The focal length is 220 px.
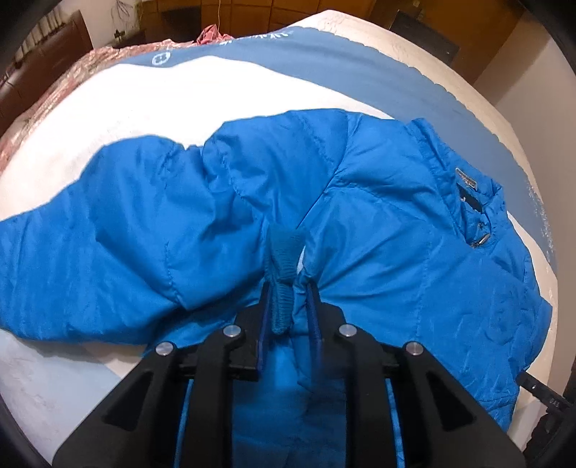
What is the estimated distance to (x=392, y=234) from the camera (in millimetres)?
136

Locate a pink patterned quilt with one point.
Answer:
(54, 93)

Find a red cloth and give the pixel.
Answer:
[212,34]

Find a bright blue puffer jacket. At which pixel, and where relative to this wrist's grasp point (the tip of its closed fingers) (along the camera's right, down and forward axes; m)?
(378, 223), offset (0.059, -0.043, 0.009)

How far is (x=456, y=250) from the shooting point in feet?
0.474

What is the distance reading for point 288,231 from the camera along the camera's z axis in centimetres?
12.1

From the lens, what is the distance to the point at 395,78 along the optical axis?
28.2cm

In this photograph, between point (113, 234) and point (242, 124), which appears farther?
point (242, 124)

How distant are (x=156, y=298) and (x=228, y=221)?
0.055m

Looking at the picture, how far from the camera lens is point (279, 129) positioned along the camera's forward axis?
15.1 cm

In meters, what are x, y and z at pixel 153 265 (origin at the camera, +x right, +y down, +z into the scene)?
(-0.066, 0.014, 0.093)

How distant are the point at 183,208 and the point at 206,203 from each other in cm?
1.3

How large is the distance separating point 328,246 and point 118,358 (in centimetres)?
16.6

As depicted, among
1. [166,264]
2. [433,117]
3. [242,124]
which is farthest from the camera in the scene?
[433,117]

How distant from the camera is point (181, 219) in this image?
0.345 ft

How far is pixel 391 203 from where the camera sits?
0.510 feet

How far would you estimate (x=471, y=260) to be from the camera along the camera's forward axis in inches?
5.59

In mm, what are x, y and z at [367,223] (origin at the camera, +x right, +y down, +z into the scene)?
(50, -8, 138)

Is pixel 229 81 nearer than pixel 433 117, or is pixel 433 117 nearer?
pixel 229 81

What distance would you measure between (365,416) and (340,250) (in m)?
0.096
